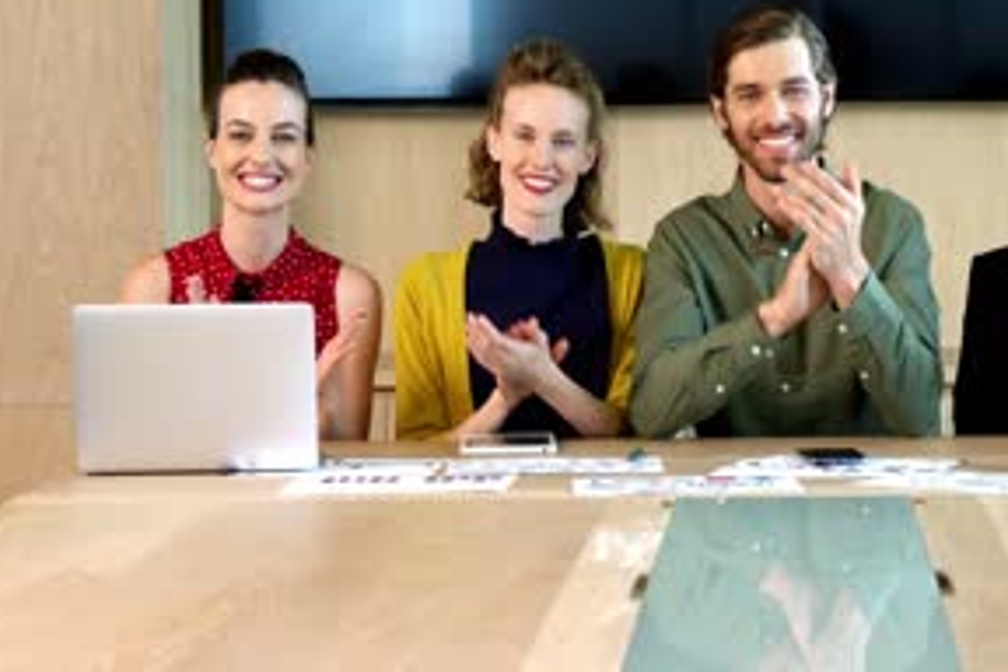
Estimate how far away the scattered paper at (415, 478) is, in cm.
245.9
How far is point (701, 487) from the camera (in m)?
2.391
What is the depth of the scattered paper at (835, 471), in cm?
254.9
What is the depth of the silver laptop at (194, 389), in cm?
255.5
